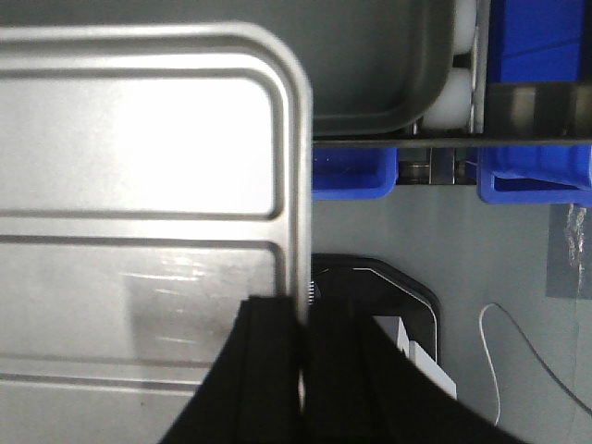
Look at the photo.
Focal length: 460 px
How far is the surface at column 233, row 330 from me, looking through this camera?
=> Approx. 4.0 in
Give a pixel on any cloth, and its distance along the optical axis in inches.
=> I can't spot any cloth.
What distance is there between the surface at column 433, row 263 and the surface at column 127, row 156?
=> Approx. 37.7 in
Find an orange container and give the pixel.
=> I don't see an orange container.
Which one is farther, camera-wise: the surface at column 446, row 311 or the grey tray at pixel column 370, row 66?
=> The surface at column 446, row 311
